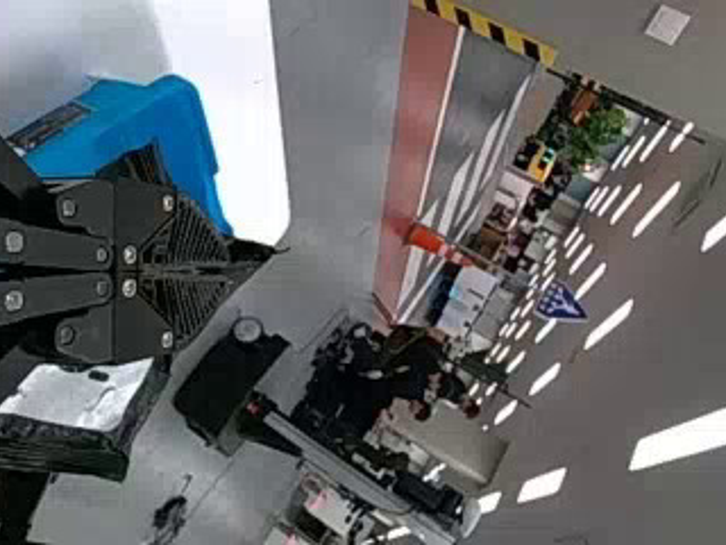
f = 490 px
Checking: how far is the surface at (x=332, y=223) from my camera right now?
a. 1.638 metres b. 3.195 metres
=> b
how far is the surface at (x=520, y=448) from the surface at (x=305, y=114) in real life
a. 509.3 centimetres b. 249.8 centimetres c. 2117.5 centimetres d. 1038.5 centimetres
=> a
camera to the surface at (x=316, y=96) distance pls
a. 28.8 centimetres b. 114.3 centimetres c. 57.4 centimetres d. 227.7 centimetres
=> d
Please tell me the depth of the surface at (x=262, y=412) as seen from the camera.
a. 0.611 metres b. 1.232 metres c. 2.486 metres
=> c
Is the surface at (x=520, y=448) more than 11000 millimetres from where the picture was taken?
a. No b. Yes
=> a
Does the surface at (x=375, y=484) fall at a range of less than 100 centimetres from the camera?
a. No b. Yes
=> a
